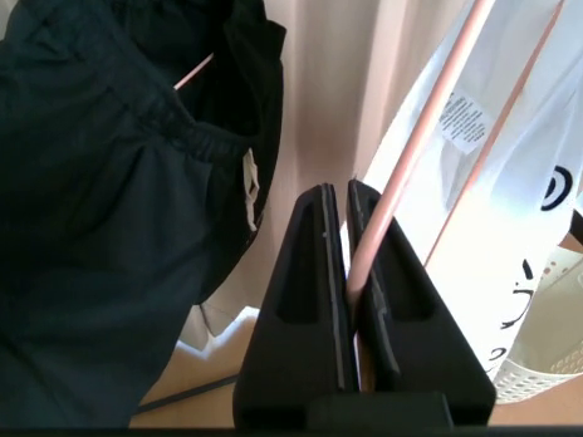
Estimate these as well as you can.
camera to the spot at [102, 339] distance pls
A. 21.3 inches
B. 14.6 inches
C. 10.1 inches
B
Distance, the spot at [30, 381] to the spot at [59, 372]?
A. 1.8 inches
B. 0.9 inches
B
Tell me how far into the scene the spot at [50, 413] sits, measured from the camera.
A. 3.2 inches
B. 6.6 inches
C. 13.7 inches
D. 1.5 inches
C
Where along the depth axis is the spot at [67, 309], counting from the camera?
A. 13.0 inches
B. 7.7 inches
A
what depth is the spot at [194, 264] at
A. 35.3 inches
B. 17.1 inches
B
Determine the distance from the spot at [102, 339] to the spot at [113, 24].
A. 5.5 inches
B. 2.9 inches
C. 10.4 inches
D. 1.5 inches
C
